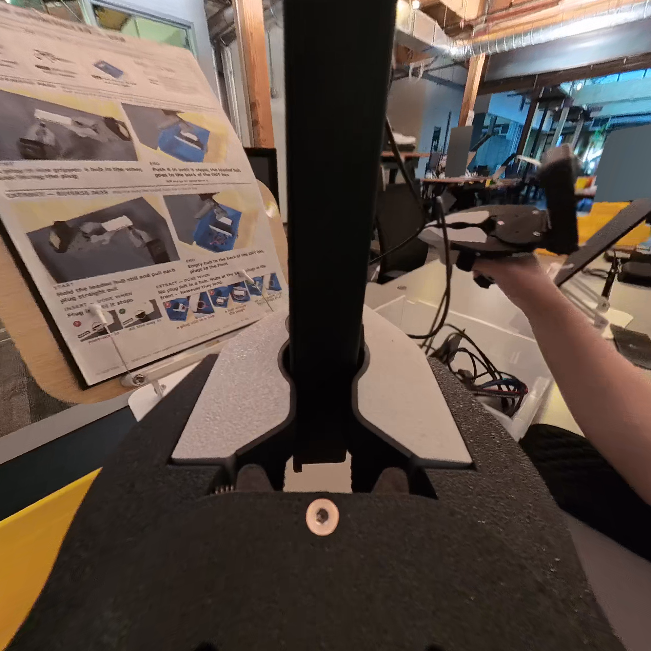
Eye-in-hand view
Q: Say the depth of the surface at (354, 294).
A: ~0.073 m
Q: Guess how far the surface at (650, 647) is from the lens.
A: ~0.231 m
Q: distance from camera to the surface at (635, 283)?
A: ~1.008 m
